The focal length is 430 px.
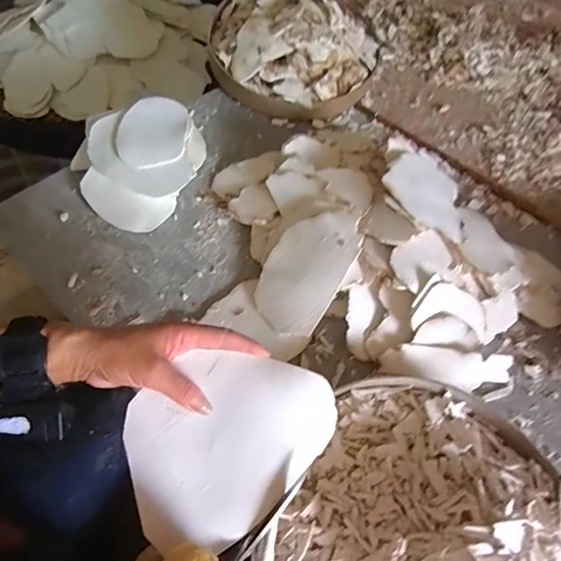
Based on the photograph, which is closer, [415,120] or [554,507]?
[554,507]

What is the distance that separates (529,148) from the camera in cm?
72.8

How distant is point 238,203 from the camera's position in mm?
598

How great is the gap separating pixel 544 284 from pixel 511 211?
141mm

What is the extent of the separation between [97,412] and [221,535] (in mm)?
265

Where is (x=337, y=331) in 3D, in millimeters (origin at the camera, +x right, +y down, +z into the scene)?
(69, 63, 536)

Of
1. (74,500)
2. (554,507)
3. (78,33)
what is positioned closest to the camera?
(554,507)

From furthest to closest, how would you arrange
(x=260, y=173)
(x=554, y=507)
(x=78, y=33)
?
(x=78, y=33) → (x=260, y=173) → (x=554, y=507)

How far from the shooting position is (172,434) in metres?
0.34

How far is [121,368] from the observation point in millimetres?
323

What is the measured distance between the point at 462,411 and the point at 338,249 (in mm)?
224

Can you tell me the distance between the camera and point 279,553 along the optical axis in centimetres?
37.2

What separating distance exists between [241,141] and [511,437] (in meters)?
0.55

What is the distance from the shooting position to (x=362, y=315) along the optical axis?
1.712ft

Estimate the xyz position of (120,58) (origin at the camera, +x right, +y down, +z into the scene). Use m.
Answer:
(-0.405, -0.560, 1.076)

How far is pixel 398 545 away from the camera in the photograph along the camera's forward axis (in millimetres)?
364

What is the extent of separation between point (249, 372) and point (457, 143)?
0.57 metres

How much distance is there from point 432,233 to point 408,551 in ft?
1.15

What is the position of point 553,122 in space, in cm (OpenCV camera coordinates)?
(45.8, -26.6, 76.7)

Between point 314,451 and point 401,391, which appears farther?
point 401,391

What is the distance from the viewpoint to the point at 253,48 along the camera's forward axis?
70.6cm

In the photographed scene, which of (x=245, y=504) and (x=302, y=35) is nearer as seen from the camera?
(x=245, y=504)

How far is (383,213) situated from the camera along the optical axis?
22.15 inches
